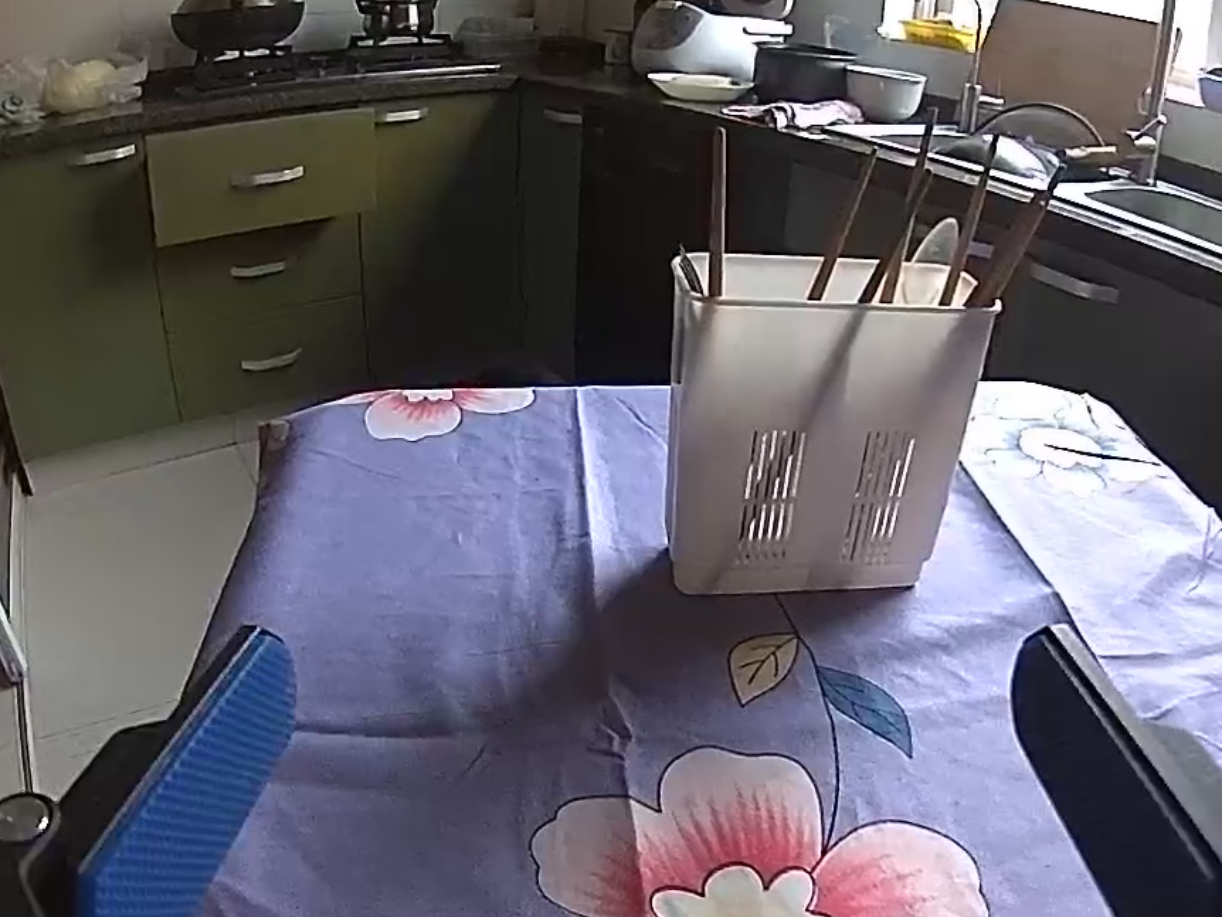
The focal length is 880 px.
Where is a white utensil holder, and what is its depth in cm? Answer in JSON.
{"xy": [831, 440], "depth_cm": 39.0}
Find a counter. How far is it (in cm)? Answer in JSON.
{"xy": [471, 87], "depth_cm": 184.1}
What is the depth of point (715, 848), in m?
0.293
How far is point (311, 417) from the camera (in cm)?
57.2
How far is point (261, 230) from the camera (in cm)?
169.0
